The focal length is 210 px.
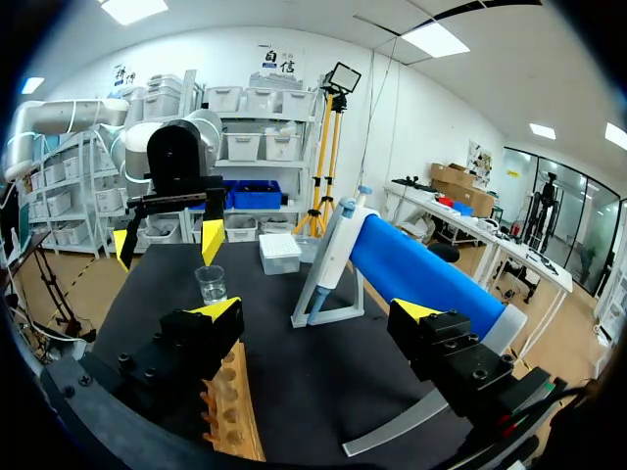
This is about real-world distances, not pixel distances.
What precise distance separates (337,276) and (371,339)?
21.1cm

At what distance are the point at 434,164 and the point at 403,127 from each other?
75.9 cm

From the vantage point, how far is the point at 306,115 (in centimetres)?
160.9

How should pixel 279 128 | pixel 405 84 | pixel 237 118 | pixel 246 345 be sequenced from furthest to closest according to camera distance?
pixel 405 84 → pixel 237 118 → pixel 279 128 → pixel 246 345

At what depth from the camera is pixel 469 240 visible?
2721 mm

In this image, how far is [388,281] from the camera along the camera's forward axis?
0.672 ft

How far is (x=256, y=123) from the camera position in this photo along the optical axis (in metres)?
1.818

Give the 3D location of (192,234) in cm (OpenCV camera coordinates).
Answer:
(-117.9, 5.2, 169.4)

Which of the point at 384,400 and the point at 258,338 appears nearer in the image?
the point at 384,400

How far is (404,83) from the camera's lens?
2217mm

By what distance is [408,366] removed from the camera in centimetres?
30.4

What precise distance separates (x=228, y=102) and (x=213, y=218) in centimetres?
169.7

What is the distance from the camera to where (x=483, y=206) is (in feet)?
7.824

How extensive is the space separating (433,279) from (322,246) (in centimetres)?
20.9

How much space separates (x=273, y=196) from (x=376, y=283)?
1.615m

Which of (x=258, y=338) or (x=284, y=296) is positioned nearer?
(x=258, y=338)

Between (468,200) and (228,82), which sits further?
(468,200)

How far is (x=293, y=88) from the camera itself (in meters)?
1.898

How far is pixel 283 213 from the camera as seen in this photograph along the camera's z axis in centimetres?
236.0

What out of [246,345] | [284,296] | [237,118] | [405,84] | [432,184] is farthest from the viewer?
[432,184]

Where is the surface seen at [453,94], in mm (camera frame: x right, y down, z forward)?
(2396, -2380, 2478)

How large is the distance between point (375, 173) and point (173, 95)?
8.415 feet

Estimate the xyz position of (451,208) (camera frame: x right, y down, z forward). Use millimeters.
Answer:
(1307, -204, 1715)
